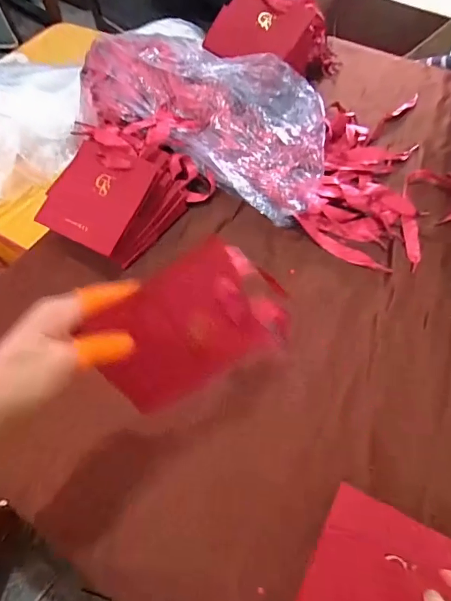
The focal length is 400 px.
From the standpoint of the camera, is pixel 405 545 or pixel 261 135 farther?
pixel 261 135

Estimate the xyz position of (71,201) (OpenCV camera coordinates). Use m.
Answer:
(-0.218, -0.139, 0.564)

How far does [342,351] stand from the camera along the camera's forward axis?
0.491 meters

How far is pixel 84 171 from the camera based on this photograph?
1.856 feet

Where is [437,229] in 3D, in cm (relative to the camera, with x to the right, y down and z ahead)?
(30.3, -10.1, 57.1)

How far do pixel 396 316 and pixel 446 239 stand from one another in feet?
0.482

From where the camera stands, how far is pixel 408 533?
0.372 meters

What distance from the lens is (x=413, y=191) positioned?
61.4 cm

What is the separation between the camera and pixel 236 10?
27.43 inches

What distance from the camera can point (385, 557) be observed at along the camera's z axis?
0.364m

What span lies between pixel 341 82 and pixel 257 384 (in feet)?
2.124

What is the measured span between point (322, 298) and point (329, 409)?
0.155 metres

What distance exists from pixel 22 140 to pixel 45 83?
0.136 meters

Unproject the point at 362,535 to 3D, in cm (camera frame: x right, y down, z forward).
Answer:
(13.0, 22.3, 37.7)

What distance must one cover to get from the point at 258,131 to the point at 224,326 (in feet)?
1.311

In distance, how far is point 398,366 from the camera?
47.9 cm

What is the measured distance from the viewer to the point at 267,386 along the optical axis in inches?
18.40

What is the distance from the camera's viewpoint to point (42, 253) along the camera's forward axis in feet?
1.910

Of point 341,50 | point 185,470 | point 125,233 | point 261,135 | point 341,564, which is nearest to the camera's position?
point 341,564

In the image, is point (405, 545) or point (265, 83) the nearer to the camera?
point (405, 545)

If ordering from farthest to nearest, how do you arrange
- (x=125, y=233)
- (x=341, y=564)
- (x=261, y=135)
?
(x=261, y=135) → (x=125, y=233) → (x=341, y=564)

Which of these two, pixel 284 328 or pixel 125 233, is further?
pixel 125 233

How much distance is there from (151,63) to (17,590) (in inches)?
41.01
